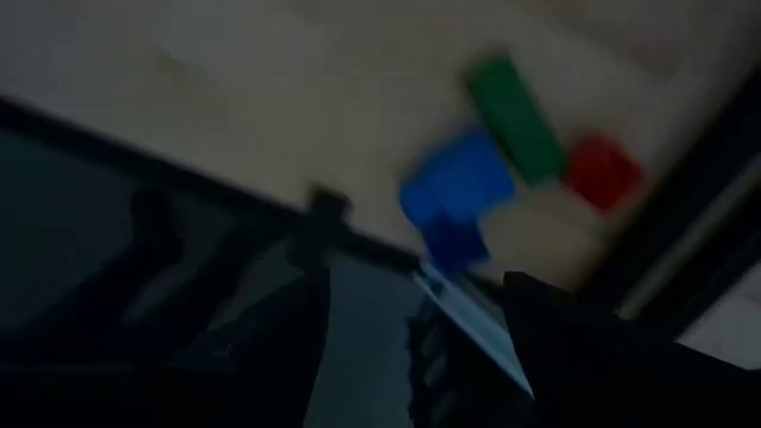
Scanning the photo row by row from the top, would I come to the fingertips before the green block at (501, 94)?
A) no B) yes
A) no
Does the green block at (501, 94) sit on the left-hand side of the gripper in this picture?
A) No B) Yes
A) No
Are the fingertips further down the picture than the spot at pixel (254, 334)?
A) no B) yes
A) no
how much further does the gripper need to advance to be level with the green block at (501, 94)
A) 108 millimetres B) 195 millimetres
A) 108 millimetres
